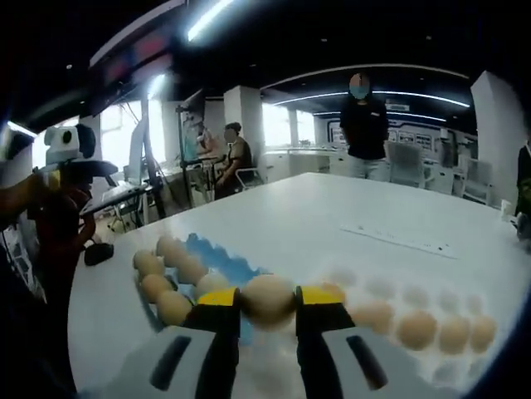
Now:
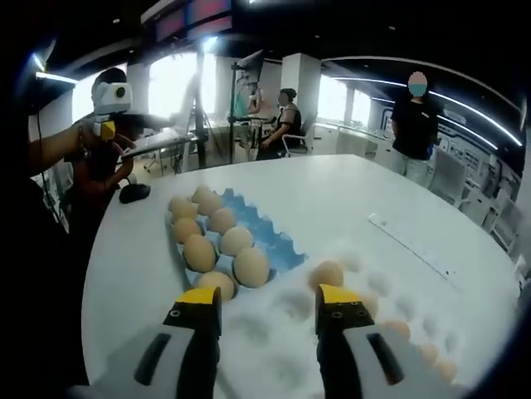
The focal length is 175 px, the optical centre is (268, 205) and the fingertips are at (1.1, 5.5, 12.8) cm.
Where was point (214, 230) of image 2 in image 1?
[186, 282]
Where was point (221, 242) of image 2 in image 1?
[196, 293]
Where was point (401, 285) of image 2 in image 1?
[400, 278]
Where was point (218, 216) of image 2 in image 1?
[187, 265]
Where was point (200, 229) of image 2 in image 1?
[171, 283]
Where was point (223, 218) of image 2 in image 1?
[192, 266]
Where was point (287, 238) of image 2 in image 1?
[266, 272]
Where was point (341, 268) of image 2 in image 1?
[338, 287]
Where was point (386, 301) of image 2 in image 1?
[393, 300]
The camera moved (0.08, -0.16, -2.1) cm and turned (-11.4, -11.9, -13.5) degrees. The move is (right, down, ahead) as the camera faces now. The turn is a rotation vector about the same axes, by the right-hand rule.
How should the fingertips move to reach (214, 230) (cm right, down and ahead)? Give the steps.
Match in image 1: (186, 282)
Lens distortion: too large to triangulate
Estimated depth ≈ 23.5 cm
Right of the camera ≈ -7.5 cm
Down from the camera ≈ 3.6 cm
From the fingertips = (right, down, depth) − fingertips = (-7.5, 3.6, 23.5) − (1.1, 5.5, 12.8) = (-8.6, -1.9, 10.7) cm
Would the fingertips close on that exact spot? no
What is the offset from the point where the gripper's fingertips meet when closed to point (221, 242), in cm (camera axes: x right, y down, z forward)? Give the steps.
Match in image 1: (196, 293)
Lens distortion: too large to triangulate
Estimated depth ≈ 21.3 cm
Right of the camera ≈ -5.8 cm
Down from the camera ≈ 4.7 cm
From the fingertips = (right, down, depth) − fingertips = (-5.8, 4.7, 21.3) − (1.1, 5.5, 12.8) = (-6.9, -0.8, 8.5) cm
Would the fingertips close on that exact spot? no
